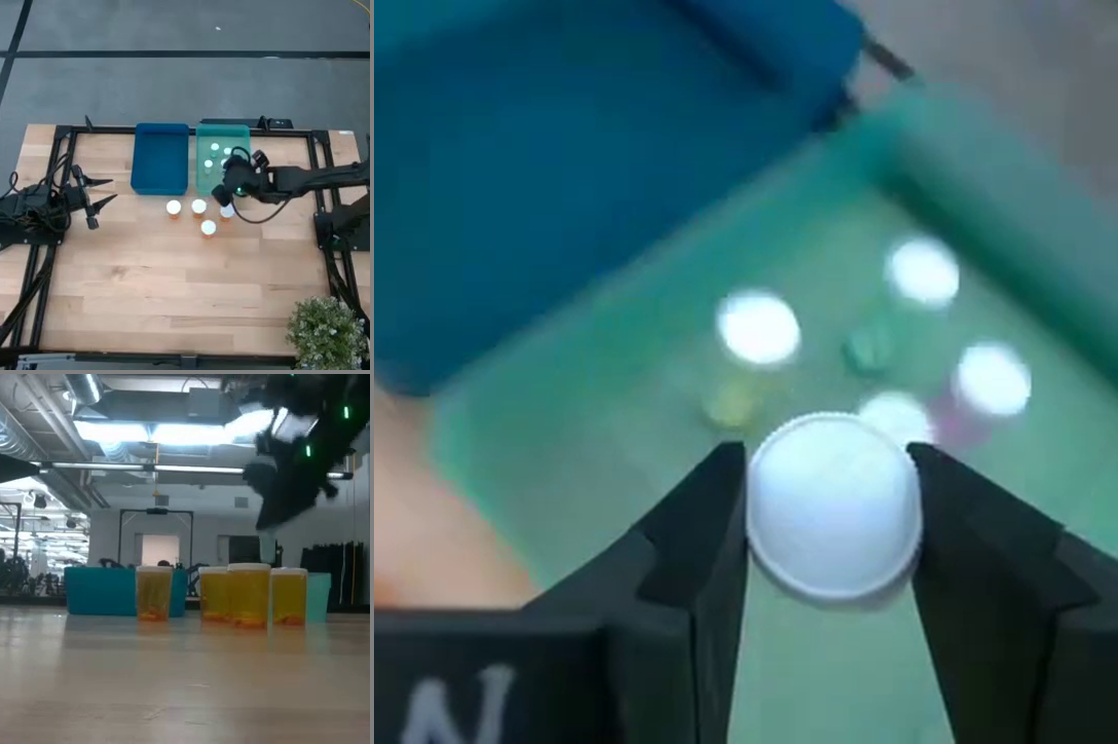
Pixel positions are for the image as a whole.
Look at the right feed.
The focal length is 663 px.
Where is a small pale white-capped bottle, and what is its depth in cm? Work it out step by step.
Position in the image: (831, 507)
Opposite edges: (834, 414), (834, 604)
Apparent size = 604 - 414 = 190 px
Physical size: about 2.8 cm
Distance = focal length * physical size / apparent size = 663 * 2.8 / 190 = 9.8 cm
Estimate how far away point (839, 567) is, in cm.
8.7
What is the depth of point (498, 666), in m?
0.033
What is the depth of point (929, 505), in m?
0.088
